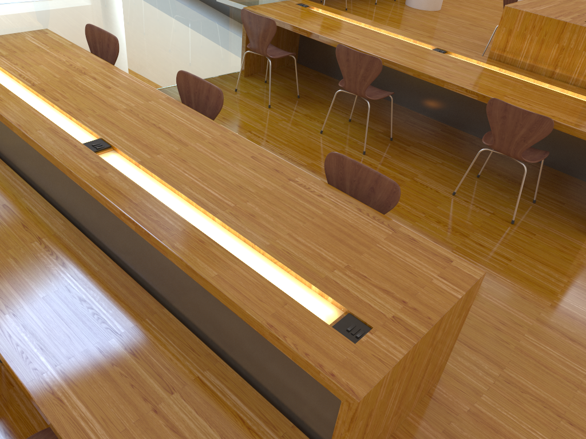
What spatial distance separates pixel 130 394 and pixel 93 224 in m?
0.81

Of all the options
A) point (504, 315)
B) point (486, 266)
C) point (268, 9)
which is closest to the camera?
point (504, 315)

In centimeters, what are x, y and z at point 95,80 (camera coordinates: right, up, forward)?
(-108, 76, 278)

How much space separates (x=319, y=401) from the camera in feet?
4.78

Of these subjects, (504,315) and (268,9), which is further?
(268,9)

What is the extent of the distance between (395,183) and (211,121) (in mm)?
1007

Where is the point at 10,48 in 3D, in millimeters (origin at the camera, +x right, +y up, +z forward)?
(-1690, 1020, 3031)

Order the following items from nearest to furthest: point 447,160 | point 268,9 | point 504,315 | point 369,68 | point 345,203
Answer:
point 345,203 < point 504,315 < point 369,68 < point 447,160 < point 268,9

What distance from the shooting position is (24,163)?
244cm

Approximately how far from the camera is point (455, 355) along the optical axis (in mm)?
2248

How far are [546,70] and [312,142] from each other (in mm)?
1752

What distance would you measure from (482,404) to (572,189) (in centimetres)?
217

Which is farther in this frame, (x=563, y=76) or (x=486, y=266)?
(x=563, y=76)

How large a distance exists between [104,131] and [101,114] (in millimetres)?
191

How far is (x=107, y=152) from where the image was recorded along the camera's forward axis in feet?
7.28

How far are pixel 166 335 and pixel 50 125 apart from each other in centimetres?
119

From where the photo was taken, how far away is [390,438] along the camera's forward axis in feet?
6.20

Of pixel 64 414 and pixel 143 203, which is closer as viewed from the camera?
pixel 64 414

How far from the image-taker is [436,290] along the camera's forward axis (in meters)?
1.68

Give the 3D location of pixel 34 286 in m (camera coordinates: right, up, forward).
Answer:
(-0.98, -0.26, 1.93)

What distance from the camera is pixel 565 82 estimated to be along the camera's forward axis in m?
3.58

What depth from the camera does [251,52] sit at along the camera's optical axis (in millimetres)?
4596

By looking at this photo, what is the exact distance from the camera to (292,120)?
4.03m
